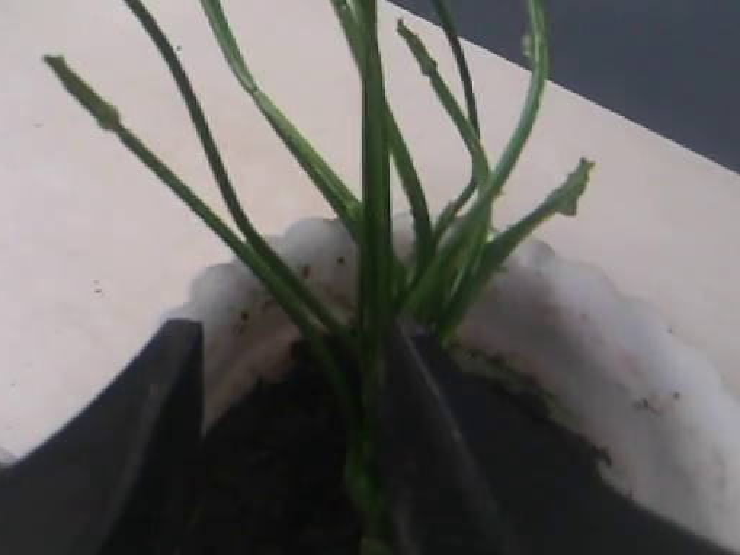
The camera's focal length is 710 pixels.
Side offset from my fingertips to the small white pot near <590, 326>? Right: 6.9 cm
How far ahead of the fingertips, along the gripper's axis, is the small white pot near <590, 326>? 4.3 cm
